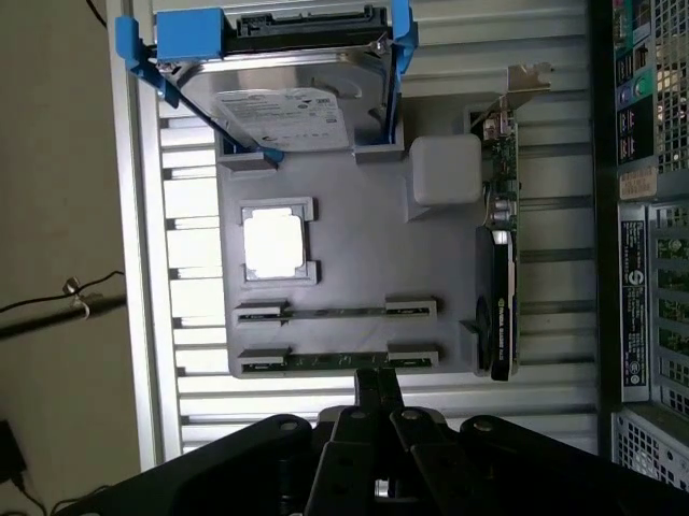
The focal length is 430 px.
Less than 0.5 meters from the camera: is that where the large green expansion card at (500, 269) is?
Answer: yes
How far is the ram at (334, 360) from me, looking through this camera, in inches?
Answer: 12.3
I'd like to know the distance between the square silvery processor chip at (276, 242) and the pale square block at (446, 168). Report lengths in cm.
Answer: 16.1
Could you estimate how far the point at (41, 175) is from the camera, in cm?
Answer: 121.1
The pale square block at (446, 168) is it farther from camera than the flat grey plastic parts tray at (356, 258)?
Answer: no
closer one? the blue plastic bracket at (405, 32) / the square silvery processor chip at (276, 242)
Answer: blue plastic bracket
